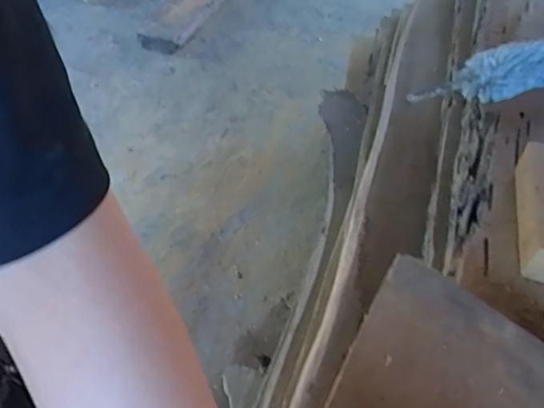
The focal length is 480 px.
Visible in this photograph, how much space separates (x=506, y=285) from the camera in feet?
1.365

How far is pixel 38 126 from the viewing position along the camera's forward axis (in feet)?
0.488

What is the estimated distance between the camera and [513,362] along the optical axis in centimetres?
34.5

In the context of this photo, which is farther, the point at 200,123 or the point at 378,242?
the point at 200,123

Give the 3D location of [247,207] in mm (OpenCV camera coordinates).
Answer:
(-78, 12, 1548)

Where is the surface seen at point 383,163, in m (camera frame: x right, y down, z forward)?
(0.171, -0.062, 0.725)

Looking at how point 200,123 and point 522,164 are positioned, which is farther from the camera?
point 200,123

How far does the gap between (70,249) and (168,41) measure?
2.169 m

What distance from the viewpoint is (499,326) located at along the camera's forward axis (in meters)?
0.363

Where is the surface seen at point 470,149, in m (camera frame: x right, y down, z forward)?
(0.253, -0.070, 0.601)

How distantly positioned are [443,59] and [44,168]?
900 millimetres

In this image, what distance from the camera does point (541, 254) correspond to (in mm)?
402

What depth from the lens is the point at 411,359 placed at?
341mm

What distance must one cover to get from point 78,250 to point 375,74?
128.7 cm

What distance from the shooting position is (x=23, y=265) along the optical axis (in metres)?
0.157

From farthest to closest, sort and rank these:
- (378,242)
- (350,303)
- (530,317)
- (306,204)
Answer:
(306,204) > (378,242) > (350,303) > (530,317)

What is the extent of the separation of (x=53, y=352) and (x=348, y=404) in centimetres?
22.0

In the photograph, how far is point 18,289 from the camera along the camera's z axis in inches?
6.28

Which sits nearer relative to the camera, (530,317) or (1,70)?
(1,70)

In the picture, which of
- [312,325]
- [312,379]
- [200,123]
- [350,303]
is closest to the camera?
[312,379]

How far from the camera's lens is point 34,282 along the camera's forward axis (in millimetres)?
157

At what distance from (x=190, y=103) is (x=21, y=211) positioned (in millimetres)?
1855

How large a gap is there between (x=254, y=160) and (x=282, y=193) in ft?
0.593
